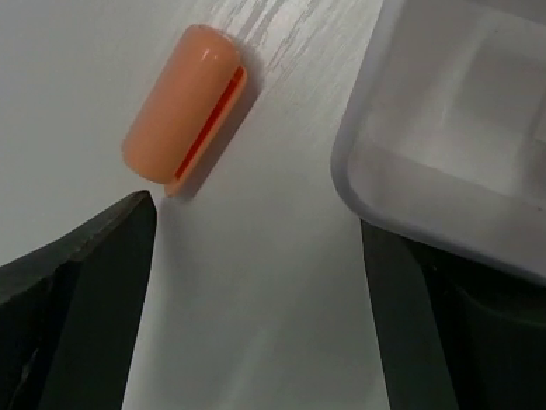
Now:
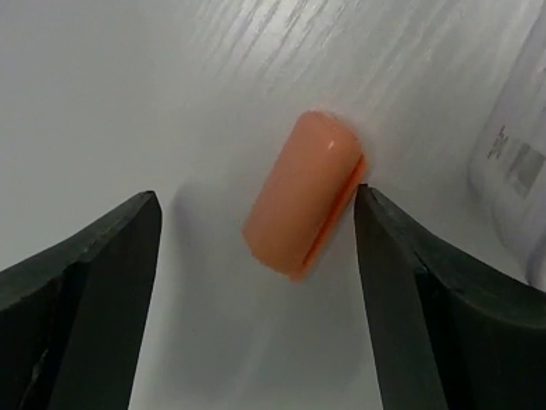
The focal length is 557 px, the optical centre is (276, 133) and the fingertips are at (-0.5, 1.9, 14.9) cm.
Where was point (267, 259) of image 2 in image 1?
[145, 171]
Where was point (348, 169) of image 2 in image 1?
[226, 80]
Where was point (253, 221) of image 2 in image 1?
[135, 136]
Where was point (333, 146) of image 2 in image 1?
[208, 55]
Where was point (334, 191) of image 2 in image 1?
[213, 101]
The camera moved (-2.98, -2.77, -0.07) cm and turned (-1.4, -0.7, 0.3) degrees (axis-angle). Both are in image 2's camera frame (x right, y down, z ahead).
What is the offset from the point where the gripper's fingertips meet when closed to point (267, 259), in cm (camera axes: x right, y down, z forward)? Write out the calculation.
Same point in image 1: (145, 171)
Lens distortion: small
Corrected for the turn = (145, 171) rotated by (1.4, 0.7, -0.3) degrees = (153, 158)
Parallax in x = 153 - 267 = -114 px
Pixels from centre = 153 - 276 = -123 px
Depth = (focal length × move right - pixels from centre × move ahead) / parallax = (557 × (-2.98) - (-123) × (-0.07)) / (-114) = (-1659.86 - 8.61) / (-114) = -1668.47 / (-114) = 14.6 cm
Right of the camera = (x - centre x) × depth / focal length = (267 - 276) × 14.6 / 557 = -0.2 cm
Down from the camera = (y - centre y) × depth / focal length = (259 - 133) × 14.6 / 557 = 3.3 cm
Offset = (right, down, depth) - fingertips = (-0.2, 3.3, 14.6) - (-0.5, 1.9, 14.9) = (0.3, 1.4, -0.3) cm
Between the fingers? yes
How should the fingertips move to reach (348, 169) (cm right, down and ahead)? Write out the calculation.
Same point in image 1: (226, 80)
Lens distortion: small
Corrected for the turn = (226, 80) rotated by (1.4, 0.7, -0.3) degrees = (232, 67)
Parallax in x = 232 - 348 = -116 px
Pixels from centre = 232 - 276 = -44 px
Depth = (focal length × move right - pixels from centre × move ahead) / parallax = (557 × (-2.98) - (-44) × (-0.07)) / (-116) = (-1659.86 - 3.08) / (-116) = -1662.94 / (-116) = 14.3 cm
Right of the camera = (x - centre x) × depth / focal length = (348 - 276) × 14.3 / 557 = 1.8 cm
Down from the camera = (y - centre y) × depth / focal length = (169 - 133) × 14.3 / 557 = 0.9 cm
Offset = (right, down, depth) - fingertips = (1.8, 0.9, 14.3) - (-0.5, 1.9, 14.9) = (2.3, -1.0, -0.6) cm
Between the fingers? maybe
